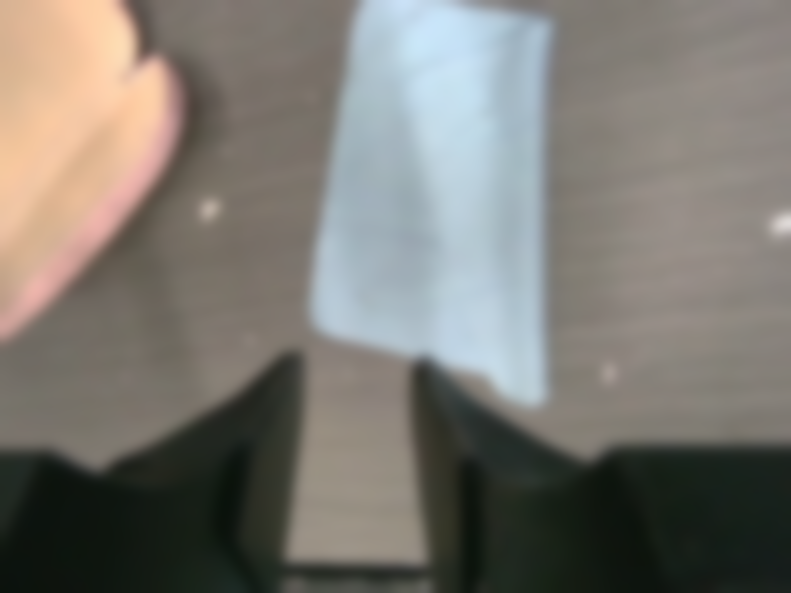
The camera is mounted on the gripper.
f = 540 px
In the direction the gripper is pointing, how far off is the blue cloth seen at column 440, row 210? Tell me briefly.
Close to 8.4 cm.
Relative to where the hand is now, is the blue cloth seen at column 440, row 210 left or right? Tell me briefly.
Confirmed: right.
